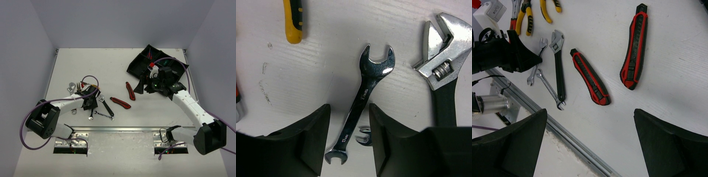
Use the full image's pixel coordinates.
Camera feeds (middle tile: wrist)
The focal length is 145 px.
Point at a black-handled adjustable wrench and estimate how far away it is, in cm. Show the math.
Location: (444, 73)
Opposite edges: (432, 105), (450, 15)
Span in the image = √((450 − 432)² + (105 − 15)²) = 92 px
Physical span ≈ 8.3 cm
Distance from the camera = focal length × physical span ÷ span in the image = 145 × 8.3 ÷ 92 = 13.1 cm
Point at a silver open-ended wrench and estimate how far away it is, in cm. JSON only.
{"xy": [365, 100], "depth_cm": 14.2}
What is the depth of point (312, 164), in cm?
8.8
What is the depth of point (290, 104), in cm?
14.5
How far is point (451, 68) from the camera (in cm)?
12.4
